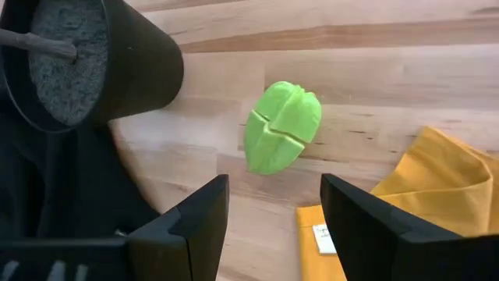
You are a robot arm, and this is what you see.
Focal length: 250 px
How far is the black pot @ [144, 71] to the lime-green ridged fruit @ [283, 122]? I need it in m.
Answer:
about 0.112 metres
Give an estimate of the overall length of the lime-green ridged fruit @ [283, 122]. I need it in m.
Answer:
about 0.074 metres
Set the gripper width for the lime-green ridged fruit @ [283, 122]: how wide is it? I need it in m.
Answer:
about 0.050 metres
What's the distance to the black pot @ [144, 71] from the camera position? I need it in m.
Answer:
about 0.192 metres
